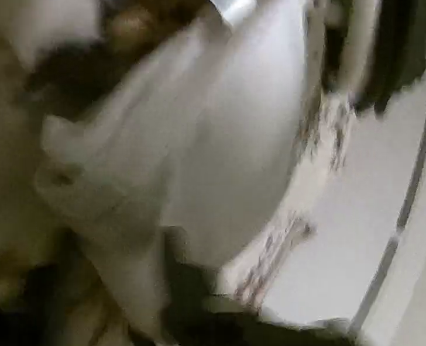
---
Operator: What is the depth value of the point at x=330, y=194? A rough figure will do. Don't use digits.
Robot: One thousand one hundred seventy-four millimetres.
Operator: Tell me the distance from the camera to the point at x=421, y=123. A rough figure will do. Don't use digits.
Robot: One thousand three hundred eighteen millimetres.
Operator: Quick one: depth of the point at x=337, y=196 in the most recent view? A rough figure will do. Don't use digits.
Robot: One thousand one hundred seventy-three millimetres.
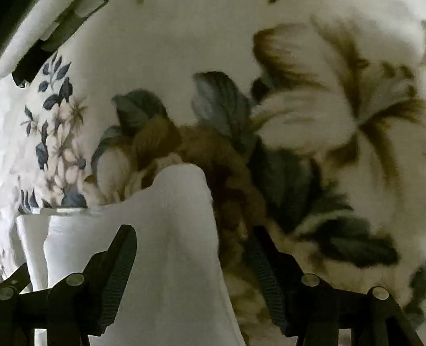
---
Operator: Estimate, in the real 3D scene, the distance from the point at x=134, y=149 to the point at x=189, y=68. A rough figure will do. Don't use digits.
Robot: Seventy-nine millimetres.
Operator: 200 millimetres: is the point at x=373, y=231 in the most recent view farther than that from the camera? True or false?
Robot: False.
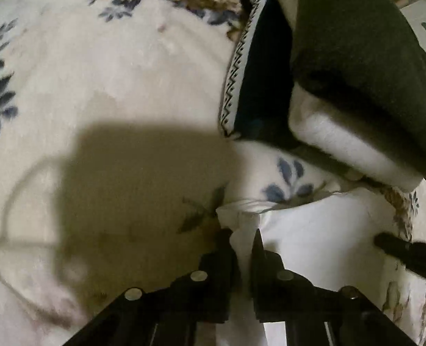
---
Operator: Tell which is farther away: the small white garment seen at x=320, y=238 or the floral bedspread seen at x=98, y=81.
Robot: The small white garment.
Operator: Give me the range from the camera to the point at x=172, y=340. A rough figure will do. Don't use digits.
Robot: Forty-seven millimetres.
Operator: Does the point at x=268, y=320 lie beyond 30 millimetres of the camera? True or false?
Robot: True.
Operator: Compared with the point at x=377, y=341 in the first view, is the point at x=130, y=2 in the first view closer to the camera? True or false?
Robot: True.
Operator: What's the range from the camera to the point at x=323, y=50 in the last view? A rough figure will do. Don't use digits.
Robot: Sixty-nine millimetres.
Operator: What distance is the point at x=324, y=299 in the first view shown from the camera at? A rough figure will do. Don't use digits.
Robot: One thousand twenty-nine millimetres.
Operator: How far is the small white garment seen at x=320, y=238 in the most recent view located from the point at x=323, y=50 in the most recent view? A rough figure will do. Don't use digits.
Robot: One hundred thirty millimetres.
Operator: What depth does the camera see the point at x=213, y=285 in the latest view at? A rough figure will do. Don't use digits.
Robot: Seventy-one millimetres.
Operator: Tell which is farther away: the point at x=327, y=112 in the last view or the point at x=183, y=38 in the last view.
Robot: The point at x=183, y=38 in the last view.
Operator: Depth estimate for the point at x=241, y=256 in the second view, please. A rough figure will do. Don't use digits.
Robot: One hundred sixty-six millimetres.
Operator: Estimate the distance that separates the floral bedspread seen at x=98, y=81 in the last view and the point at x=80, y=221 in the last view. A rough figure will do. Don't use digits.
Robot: Eighty-nine millimetres.
